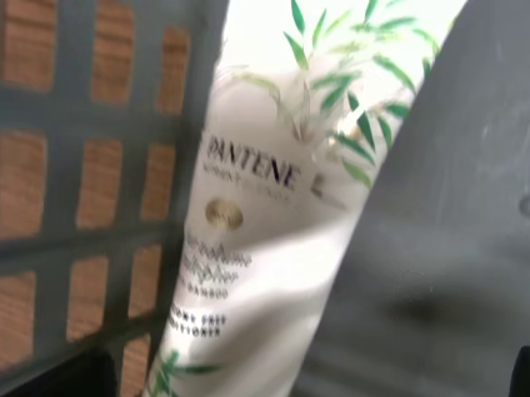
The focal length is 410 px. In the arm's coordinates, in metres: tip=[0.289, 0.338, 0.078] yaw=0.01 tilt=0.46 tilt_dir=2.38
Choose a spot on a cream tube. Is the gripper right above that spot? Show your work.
Cream tube: pixel (324, 64)
Spot straight below the gripper: (353, 300)
Error right in the image ≈ -0.004 m
Error up in the image ≈ 0.075 m
Image right, in the arm's axes = (cos(yaw), sin(yaw)) = (cos(0.01), sin(0.01)) = (1.000, 0.010)
Image up, in the arm's axes = (-sin(yaw), cos(yaw)) = (-0.010, 1.000)
Move = error right × image right + error up × image up = -0.004 × (1.000, 0.010) + 0.075 × (-0.010, 1.000) = (-0.005, 0.075) m
Goal = tip + move = (0.289, 0.338) + (-0.005, 0.075) = (0.284, 0.413) m
Length of the move = √((-0.005)² + 0.075²) = 0.075 m
Lined up (within 0.02 m)? 0.075 ≥ 0.02, so no
